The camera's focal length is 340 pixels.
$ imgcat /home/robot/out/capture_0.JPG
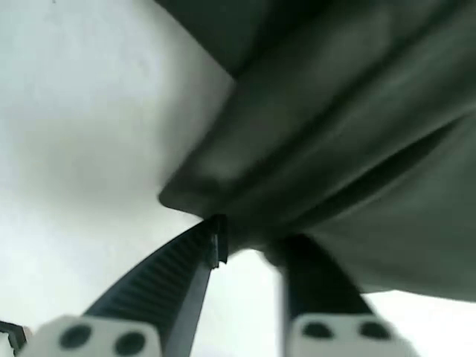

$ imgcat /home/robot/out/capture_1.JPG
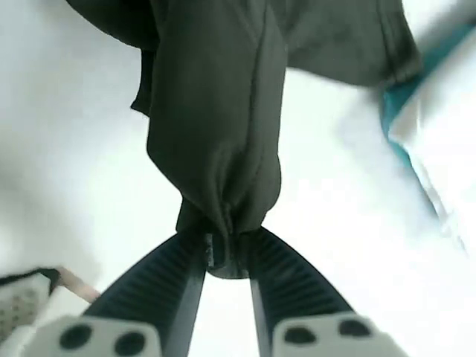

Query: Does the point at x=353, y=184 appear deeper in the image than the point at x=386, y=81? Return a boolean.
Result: True
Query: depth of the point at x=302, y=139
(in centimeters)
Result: 25.5 cm
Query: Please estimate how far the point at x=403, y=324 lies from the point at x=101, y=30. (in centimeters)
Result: 35.4 cm
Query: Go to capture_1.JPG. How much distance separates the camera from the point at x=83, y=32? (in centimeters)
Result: 21.5 cm
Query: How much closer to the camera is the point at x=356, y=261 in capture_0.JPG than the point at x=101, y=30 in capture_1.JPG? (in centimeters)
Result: 6.4 cm
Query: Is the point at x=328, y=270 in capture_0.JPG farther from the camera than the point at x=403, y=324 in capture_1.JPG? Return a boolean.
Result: False
